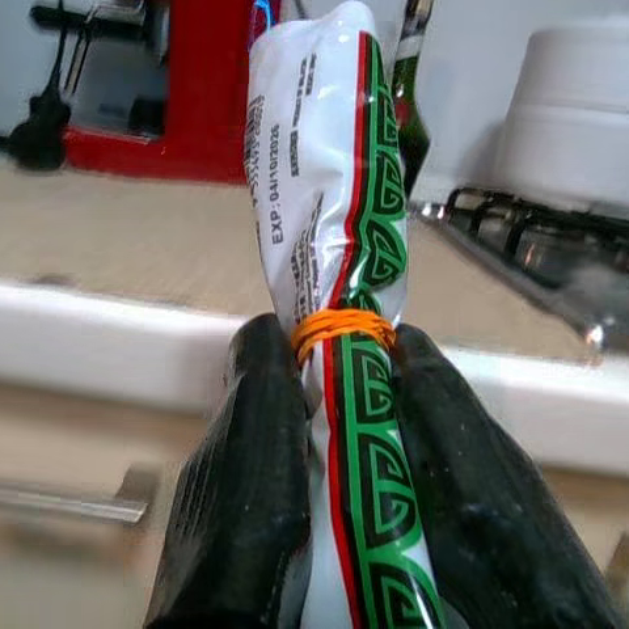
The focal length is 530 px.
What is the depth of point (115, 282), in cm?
22.8
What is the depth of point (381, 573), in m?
0.061
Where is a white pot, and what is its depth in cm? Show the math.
Position in the image: (569, 157)
Endpoints: (595, 210), (609, 111)
Size in pixels = √((609 - 595)² + (210 - 111)²) = 100 px
Physical size ≈ 8.9 cm
Depth = focal length × physical size / size in pixels = 530 × 8.9 / 100 = 47.2 cm
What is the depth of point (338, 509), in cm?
6.5
